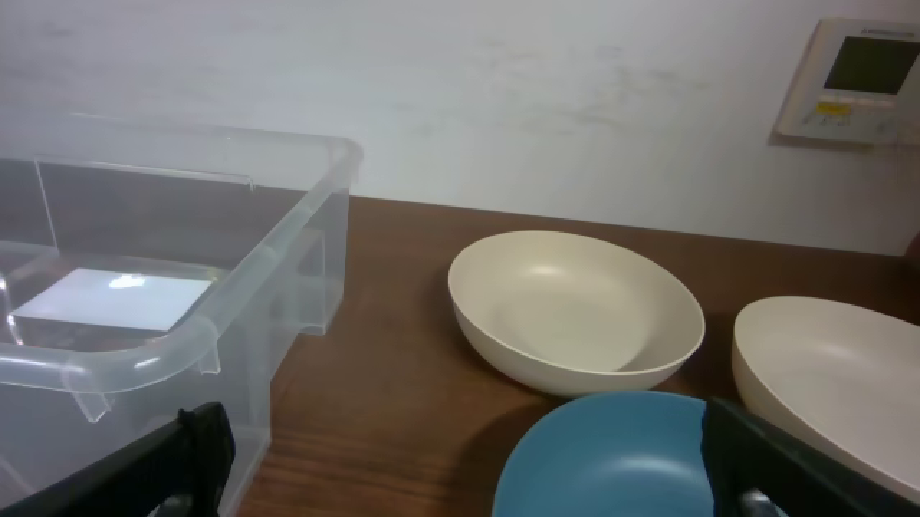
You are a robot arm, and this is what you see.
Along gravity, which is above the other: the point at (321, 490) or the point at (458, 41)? the point at (458, 41)
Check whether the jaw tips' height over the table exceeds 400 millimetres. nope
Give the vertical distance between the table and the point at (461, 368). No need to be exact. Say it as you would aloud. zero millimetres
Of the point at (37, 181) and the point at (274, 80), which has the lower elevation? the point at (37, 181)
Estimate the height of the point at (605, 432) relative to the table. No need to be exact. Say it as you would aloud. thirty-four millimetres
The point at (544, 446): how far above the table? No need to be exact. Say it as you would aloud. forty-one millimetres
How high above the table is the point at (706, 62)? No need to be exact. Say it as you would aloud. two hundred six millimetres
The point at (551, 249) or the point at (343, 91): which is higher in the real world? the point at (343, 91)
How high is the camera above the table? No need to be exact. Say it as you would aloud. two hundred fifty millimetres
